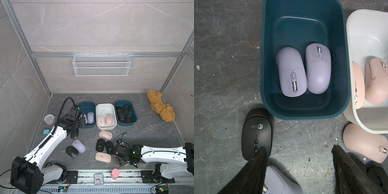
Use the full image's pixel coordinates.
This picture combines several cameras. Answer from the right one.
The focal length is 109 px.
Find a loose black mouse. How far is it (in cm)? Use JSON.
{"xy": [256, 134], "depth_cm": 20.6}
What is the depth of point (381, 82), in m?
0.251
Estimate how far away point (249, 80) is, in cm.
24.4
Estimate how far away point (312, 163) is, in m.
0.242
